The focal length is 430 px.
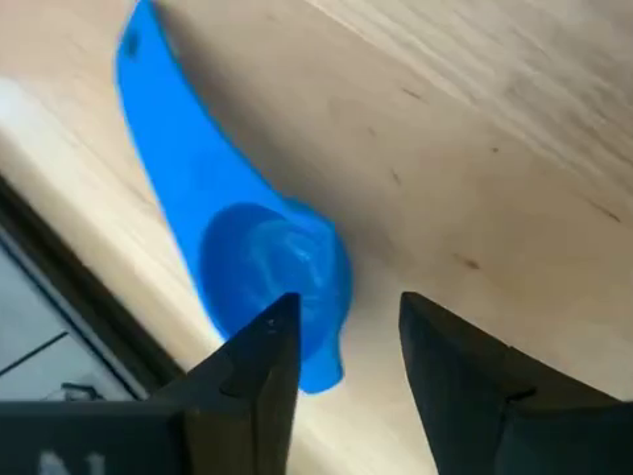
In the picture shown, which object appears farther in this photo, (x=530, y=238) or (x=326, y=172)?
(x=326, y=172)

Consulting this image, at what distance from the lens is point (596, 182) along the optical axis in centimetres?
8.8

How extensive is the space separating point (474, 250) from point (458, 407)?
43 mm

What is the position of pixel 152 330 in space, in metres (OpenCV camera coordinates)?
(-0.077, 0.043, 0.199)

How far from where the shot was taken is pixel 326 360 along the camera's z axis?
0.13 m

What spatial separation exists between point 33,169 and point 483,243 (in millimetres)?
214

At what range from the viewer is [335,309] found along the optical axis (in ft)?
0.40

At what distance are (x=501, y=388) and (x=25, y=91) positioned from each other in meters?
0.23

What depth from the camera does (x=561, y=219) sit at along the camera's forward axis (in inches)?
3.70

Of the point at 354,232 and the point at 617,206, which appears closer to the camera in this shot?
the point at 617,206

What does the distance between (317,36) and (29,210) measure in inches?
7.69

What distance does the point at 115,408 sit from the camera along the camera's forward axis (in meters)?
0.04

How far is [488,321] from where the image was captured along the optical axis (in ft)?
0.36

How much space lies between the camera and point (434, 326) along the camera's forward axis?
8.5cm

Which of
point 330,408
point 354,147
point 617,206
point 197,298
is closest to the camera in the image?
point 617,206

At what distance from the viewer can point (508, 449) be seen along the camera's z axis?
0.06 metres

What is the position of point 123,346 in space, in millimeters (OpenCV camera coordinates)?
(-91, 51, 200)
